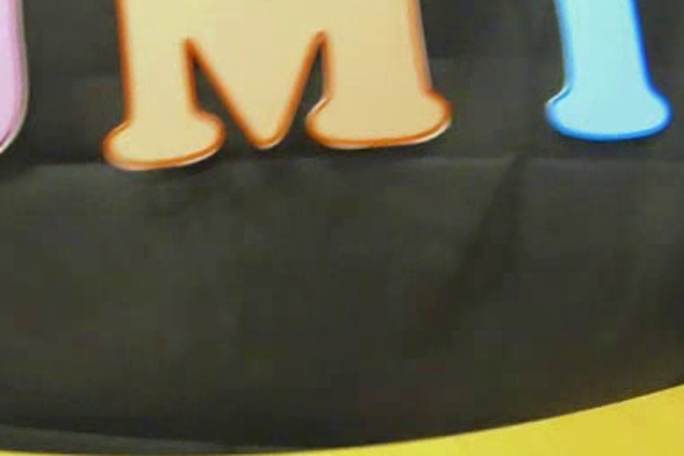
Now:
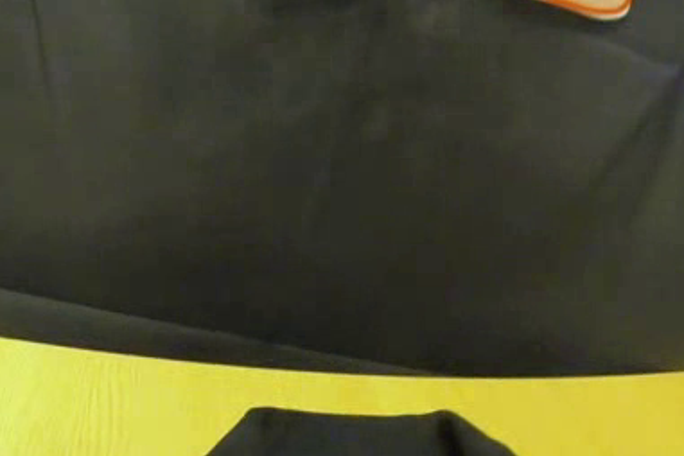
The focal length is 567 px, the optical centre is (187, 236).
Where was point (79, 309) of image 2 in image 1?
[91, 432]
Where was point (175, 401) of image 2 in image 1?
out of view
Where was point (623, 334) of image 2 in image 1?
[542, 386]
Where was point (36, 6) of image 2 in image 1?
[14, 235]
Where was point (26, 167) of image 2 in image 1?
[34, 342]
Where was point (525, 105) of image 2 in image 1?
[370, 233]
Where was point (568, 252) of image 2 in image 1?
[453, 333]
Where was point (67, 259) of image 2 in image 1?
[75, 399]
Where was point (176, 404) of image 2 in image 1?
out of view
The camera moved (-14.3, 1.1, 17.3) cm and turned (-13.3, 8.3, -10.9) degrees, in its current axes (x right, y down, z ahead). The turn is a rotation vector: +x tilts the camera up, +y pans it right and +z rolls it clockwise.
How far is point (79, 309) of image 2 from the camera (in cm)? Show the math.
In image 1: (91, 432)
Lens distortion: too large to triangulate
Estimated depth ≈ 44.1 cm
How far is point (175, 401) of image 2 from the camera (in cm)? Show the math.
In image 1: out of view, so can't triangulate
Estimated depth ≈ 33.8 cm
